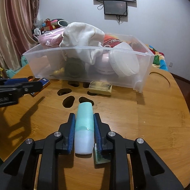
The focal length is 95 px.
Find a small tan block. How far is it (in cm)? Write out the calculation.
Position in the image: (101, 86)
Edge pixels: (88, 86), (111, 89)
Span in the image = √((111 − 88)² + (89 − 86)²) = 23 px
Physical span ≈ 4.0 cm
Depth = focal length × physical span ÷ span in the image = 95 × 4.0 ÷ 23 = 16.5 cm
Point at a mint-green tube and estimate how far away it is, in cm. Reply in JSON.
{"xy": [84, 122], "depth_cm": 10.1}
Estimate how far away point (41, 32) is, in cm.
153.4
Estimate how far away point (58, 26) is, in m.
1.468
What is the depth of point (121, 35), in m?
0.218
